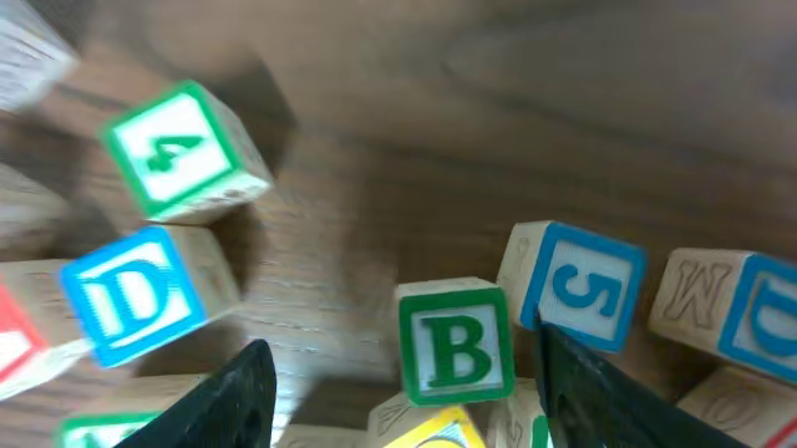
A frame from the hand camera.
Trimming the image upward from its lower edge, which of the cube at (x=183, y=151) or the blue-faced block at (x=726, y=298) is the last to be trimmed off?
the cube
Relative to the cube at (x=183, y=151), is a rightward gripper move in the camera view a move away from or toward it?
away from
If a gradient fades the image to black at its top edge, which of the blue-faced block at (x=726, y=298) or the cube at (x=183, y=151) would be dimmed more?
the cube
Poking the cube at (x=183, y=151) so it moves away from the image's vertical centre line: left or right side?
right
